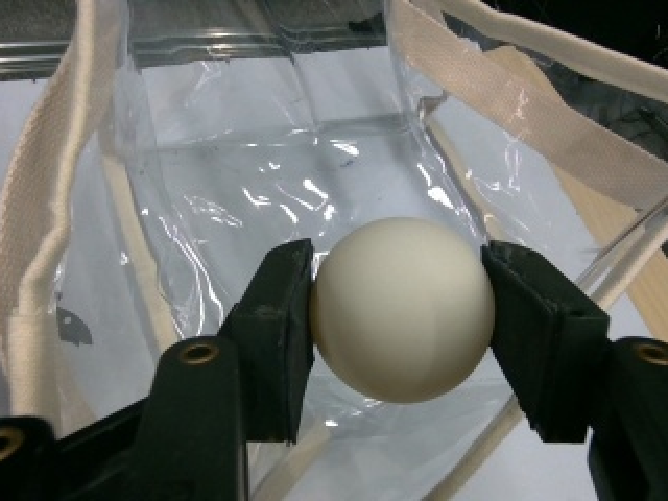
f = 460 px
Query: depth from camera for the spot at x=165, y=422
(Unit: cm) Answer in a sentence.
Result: The spot at x=165, y=422 is at a depth of 5.6 centimeters.
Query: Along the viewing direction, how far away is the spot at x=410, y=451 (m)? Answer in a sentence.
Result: The distance from the camera to the spot at x=410, y=451 is 0.264 meters.
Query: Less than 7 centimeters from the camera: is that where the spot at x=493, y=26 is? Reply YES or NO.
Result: NO
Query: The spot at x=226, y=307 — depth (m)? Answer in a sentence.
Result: The spot at x=226, y=307 is at a depth of 0.273 meters.
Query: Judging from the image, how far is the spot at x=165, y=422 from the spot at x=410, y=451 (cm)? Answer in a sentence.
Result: In the real scene, the spot at x=165, y=422 and the spot at x=410, y=451 are separated by 24.0 centimeters, point to point.
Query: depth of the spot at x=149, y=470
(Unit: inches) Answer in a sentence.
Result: The distance from the camera to the spot at x=149, y=470 is 1.9 inches.
